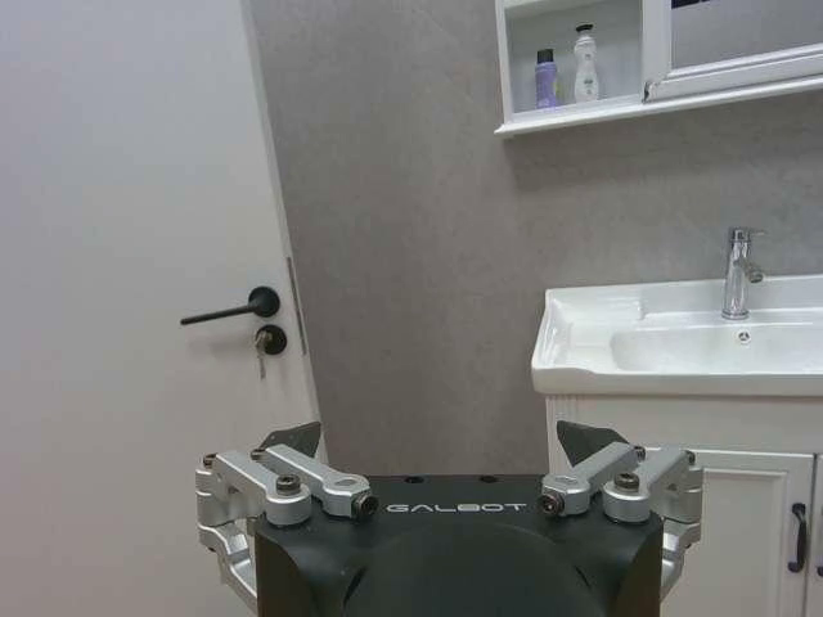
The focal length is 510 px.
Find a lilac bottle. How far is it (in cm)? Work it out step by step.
Location: (547, 70)
Endpoints: (545, 49), (547, 107)
Apparent span = √((547 − 545)² + (107 − 49)²) = 58 px
Actual span ≈ 12.0 cm
Depth = focal length × actual span ÷ apparent span = 510 × 12.0 ÷ 58 = 105.5 cm
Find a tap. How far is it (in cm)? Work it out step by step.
Location: (741, 270)
Endpoints: (740, 319), (748, 228)
Apparent span = √((748 − 740)² + (319 − 228)²) = 91 px
Actual span ≈ 19.2 cm
Depth = focal length × actual span ÷ apparent span = 510 × 19.2 ÷ 91 = 107.6 cm
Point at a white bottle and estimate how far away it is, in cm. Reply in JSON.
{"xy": [587, 86], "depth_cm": 102.9}
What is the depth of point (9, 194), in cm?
80.6
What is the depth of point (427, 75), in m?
1.190
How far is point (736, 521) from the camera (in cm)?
78.9
